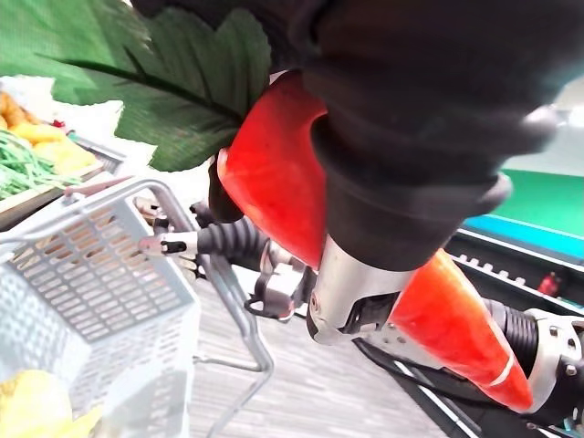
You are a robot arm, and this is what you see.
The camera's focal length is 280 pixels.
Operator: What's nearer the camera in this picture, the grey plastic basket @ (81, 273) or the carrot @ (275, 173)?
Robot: the carrot
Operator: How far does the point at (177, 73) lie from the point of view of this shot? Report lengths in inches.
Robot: approx. 2.9 inches
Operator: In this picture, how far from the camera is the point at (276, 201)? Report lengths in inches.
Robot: approx. 3.4 inches
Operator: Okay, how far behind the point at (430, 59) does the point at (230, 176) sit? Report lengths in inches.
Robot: approx. 1.6 inches
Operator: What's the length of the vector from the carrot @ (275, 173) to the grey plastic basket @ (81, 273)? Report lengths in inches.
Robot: approx. 17.0 inches
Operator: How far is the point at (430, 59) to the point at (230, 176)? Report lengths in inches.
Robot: approx. 2.4 inches
